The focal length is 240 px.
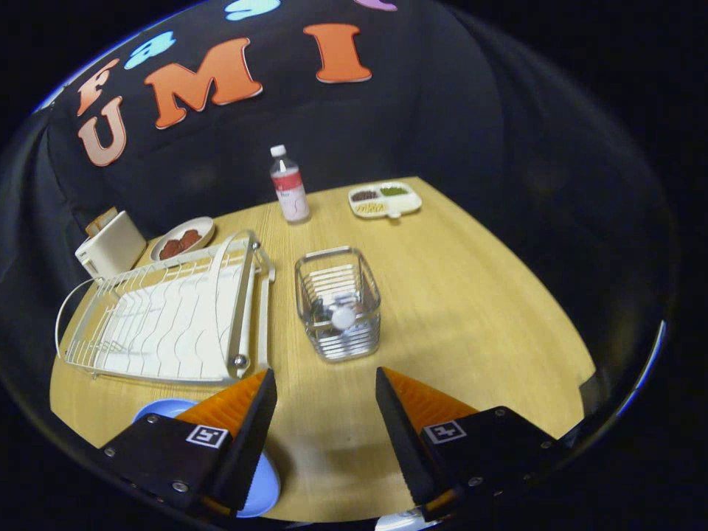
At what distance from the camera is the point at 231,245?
316 millimetres

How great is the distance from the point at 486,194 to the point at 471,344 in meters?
0.702

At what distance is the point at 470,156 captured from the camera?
2.075 feet

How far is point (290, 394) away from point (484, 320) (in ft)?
0.792

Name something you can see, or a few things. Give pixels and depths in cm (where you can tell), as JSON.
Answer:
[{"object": "basket", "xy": [339, 303]}, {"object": "bench", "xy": [469, 295], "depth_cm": 29.2}]

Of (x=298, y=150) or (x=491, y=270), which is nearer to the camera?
(x=491, y=270)

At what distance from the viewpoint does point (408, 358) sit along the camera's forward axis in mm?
234

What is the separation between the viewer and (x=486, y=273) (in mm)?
318

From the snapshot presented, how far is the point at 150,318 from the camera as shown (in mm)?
290

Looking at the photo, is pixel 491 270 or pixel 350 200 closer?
pixel 491 270

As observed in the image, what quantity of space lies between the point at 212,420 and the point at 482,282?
0.340 m

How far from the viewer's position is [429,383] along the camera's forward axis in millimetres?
207

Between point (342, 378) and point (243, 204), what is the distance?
0.624 metres

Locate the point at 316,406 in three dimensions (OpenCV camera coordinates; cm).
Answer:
(-3.2, 15.8, 19.7)

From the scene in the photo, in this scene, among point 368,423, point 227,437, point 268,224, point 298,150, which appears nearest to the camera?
point 227,437

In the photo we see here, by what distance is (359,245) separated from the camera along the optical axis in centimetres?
39.6

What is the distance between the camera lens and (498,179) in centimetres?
68.1

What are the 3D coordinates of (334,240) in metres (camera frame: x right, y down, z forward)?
(-0.033, -0.051, 0.416)
